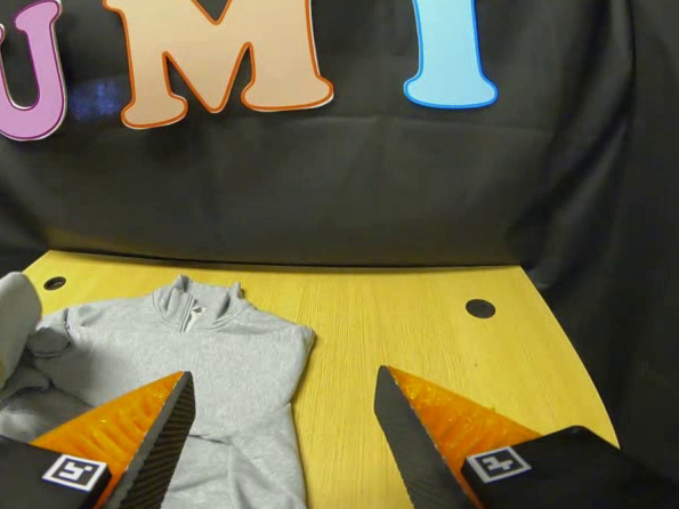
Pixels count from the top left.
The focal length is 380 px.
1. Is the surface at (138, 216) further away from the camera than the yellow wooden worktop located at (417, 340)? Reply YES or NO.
YES
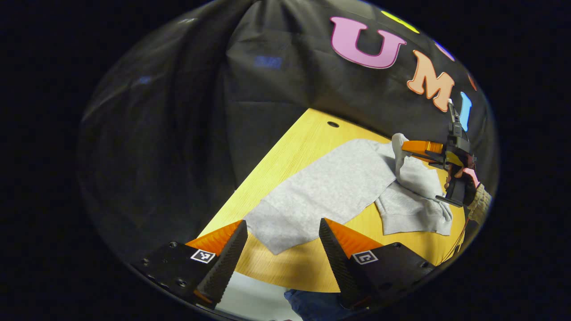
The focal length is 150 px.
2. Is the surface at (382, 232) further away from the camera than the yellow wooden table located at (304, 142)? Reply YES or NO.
NO
